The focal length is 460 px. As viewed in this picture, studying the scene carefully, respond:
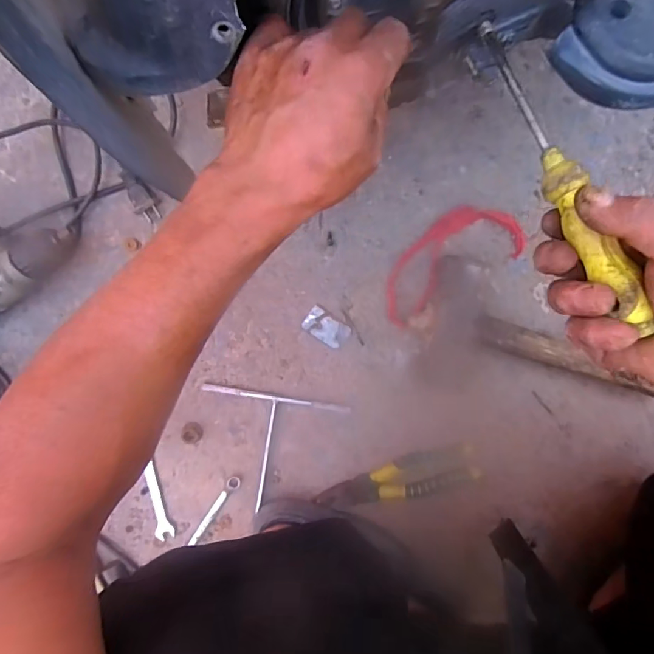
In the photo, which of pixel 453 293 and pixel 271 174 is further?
pixel 453 293

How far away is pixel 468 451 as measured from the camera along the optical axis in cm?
55.9

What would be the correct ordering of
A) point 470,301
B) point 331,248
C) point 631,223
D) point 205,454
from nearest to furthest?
point 631,223
point 470,301
point 331,248
point 205,454

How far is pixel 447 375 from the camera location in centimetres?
53.9

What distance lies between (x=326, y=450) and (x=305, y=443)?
0.028 metres

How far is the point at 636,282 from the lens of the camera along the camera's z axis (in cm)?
24.9

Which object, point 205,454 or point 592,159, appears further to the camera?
point 205,454

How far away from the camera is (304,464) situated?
0.579m

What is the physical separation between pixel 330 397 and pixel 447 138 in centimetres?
32.7

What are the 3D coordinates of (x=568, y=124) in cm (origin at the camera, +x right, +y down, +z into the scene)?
(26.5, -22.3, 50.5)

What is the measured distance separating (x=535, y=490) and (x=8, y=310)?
67.8 cm

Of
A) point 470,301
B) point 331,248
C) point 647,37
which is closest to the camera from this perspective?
point 647,37

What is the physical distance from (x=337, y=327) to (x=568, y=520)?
1.285ft

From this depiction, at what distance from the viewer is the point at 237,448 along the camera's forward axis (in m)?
0.581

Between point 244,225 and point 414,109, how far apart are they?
13.28 inches

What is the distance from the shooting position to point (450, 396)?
54.6 cm

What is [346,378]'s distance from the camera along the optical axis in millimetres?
558

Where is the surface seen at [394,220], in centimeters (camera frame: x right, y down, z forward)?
(7.6, -12.1, 52.4)

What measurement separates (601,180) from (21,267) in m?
0.639

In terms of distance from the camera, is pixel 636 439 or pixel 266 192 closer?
pixel 266 192

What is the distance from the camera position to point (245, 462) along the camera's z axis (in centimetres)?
58.6

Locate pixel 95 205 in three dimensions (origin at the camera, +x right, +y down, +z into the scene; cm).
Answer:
(-26.4, -13.9, 52.5)

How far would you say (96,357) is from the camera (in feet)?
0.784
